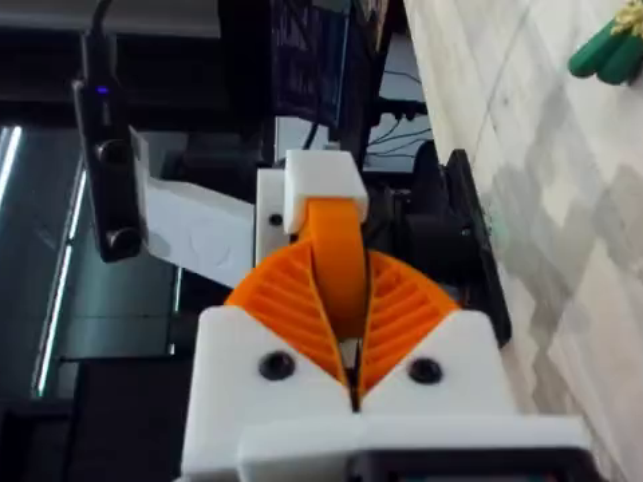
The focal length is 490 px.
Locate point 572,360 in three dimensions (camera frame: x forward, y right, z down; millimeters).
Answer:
(296, 156, 74)

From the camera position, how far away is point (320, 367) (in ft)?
0.403

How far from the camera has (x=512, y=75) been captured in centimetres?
37.5

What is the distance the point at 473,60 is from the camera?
45.3cm

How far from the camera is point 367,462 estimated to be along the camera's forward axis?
0.293ft

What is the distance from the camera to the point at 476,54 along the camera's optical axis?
1.475ft

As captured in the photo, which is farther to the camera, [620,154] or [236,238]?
[236,238]

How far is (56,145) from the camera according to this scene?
315.6cm

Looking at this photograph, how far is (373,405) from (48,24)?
381.5 cm

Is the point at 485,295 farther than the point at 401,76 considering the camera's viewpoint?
No

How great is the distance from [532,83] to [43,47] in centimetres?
353.6

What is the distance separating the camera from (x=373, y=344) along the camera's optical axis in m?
0.130

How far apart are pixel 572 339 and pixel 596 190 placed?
0.093 metres

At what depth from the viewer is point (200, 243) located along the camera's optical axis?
0.313 m

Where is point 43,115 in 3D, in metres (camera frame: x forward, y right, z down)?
(2.991, -1.648, -0.747)

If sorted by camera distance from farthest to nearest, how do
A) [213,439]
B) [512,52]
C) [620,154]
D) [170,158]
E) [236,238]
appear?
[512,52], [170,158], [236,238], [620,154], [213,439]

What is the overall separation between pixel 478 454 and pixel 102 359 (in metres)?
1.967

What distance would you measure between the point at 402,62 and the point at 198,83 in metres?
1.342

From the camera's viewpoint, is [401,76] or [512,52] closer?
[512,52]

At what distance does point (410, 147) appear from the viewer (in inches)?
94.95

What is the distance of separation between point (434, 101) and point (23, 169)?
310.3 cm

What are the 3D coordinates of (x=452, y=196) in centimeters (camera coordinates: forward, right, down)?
(47.7, 12.9, -4.4)

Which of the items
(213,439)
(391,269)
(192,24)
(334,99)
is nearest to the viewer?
(213,439)
